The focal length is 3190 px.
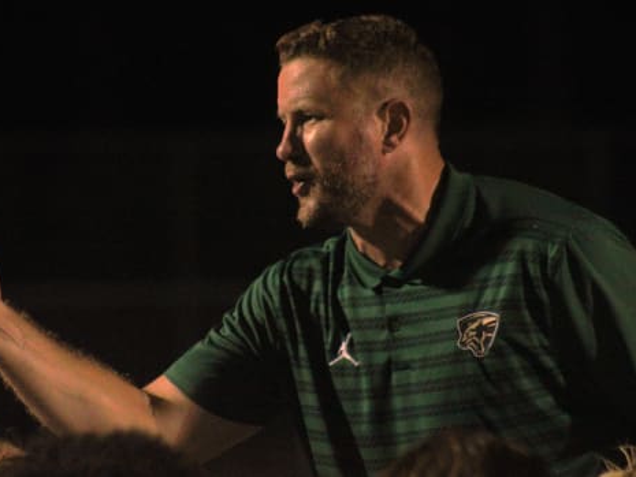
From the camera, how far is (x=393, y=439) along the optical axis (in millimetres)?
6626

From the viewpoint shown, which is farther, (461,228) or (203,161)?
(203,161)

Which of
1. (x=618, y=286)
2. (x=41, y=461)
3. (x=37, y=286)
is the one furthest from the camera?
(x=37, y=286)

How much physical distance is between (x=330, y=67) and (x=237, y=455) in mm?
8627

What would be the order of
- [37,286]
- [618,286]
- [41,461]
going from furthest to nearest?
[37,286], [618,286], [41,461]

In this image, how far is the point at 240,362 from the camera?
725 centimetres

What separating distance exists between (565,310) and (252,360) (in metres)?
1.18

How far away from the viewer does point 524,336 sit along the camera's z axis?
6402mm

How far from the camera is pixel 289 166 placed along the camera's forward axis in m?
6.76

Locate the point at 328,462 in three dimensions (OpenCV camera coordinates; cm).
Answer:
(2, 49, 692)

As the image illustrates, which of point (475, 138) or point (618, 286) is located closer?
point (618, 286)

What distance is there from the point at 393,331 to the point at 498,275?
1.00 feet

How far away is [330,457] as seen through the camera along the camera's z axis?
6.90 meters

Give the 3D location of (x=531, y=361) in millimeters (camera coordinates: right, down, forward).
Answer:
(428, 247, 6413)

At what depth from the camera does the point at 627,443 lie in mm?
6383

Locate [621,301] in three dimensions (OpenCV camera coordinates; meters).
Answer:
(0.58, 0.12, 6.13)

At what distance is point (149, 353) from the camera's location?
818 inches

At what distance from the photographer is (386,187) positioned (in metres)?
6.77

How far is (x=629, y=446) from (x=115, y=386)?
1533mm

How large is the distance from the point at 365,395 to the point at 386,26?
2.77ft

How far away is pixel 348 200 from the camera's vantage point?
6.68 metres

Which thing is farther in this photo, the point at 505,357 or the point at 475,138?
the point at 475,138

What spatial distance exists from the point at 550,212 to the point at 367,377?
562 mm
